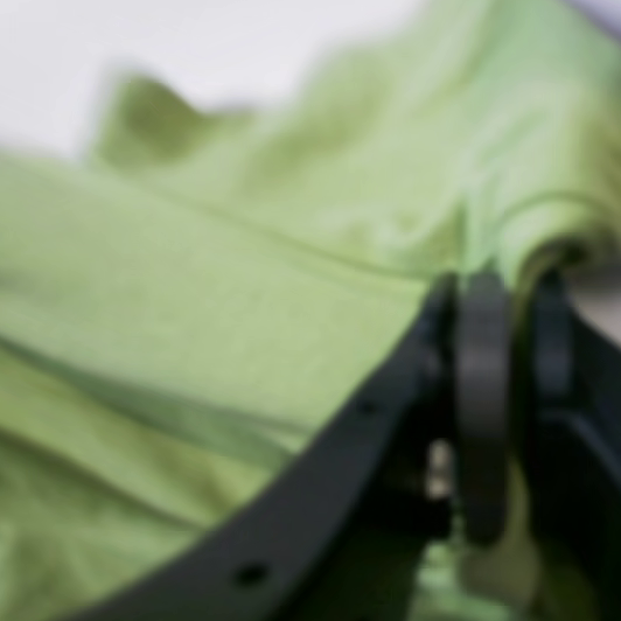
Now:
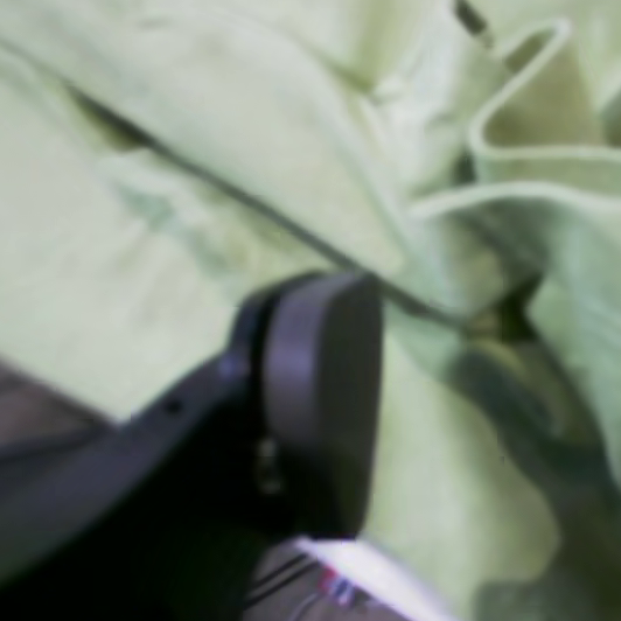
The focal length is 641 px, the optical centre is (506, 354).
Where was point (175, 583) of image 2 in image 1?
on the gripper
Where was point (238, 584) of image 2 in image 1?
on the gripper
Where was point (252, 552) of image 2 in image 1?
on the gripper
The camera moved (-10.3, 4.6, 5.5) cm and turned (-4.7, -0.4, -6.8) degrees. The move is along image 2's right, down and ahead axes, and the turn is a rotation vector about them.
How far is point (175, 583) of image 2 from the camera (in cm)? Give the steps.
Same point in image 1: it moves with the camera, so can't triangulate
Depth by eye ≈ 7.0 cm
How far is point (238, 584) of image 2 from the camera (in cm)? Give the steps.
Same point in image 1: it moves with the camera, so can't triangulate
Depth by eye ≈ 8.2 cm
